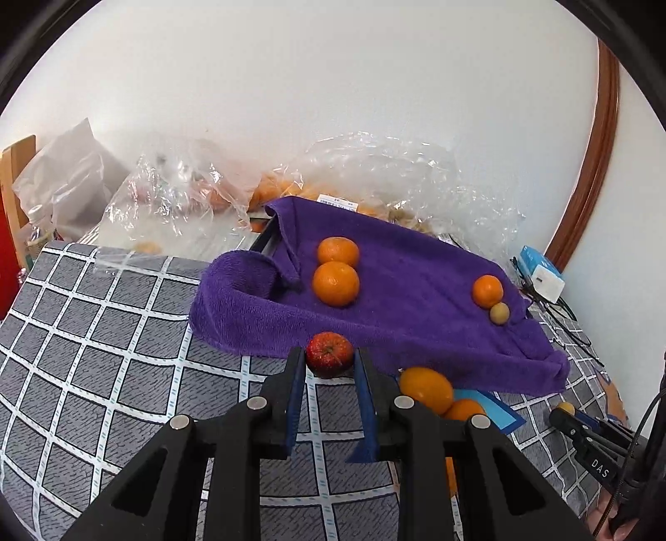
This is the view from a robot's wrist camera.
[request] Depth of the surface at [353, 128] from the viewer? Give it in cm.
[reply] About 37.0 cm
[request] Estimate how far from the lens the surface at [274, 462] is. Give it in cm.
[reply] About 11.1 cm
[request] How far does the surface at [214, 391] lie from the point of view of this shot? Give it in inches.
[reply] About 5.2 in
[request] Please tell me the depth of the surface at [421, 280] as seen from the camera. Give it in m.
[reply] About 0.289 m
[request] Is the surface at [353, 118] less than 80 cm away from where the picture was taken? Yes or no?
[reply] Yes
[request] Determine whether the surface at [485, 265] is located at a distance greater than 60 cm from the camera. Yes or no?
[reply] No
